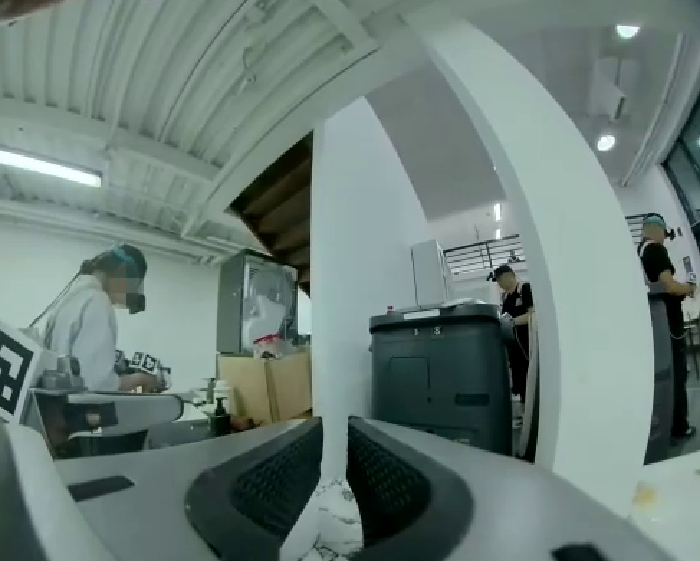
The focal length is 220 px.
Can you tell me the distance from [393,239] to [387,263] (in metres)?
0.330

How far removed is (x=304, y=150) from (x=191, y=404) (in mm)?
2032

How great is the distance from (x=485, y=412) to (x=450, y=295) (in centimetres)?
178.2

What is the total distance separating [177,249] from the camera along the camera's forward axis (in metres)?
2.366

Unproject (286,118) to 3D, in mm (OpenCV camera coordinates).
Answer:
(-400, -1086, 1265)

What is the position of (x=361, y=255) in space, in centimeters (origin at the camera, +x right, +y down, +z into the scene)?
(7.1, -15.4, 133.5)

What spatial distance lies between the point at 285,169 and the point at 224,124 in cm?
62.9

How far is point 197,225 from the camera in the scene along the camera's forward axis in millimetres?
2170

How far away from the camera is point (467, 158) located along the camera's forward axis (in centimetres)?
431.9

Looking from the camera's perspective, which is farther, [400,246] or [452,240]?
[452,240]

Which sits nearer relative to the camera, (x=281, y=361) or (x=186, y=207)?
(x=281, y=361)

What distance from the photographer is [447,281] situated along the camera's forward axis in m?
2.246

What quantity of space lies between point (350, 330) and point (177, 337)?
262.3cm

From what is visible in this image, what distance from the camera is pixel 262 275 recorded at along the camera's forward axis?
1.720m

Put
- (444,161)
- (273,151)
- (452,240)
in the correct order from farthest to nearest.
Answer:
(452,240) > (444,161) > (273,151)

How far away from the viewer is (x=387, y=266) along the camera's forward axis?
164.1 centimetres

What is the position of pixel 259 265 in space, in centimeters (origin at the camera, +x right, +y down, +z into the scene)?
(-74.6, -13.6, 171.7)

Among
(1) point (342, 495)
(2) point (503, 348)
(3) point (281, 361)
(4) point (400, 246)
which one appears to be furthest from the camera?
(4) point (400, 246)

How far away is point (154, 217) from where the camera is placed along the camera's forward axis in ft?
7.205

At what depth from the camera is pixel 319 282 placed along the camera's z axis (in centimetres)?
101.4

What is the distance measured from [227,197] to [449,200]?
5383 mm

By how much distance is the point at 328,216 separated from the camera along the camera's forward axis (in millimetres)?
1126

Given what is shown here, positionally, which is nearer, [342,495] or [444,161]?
[342,495]
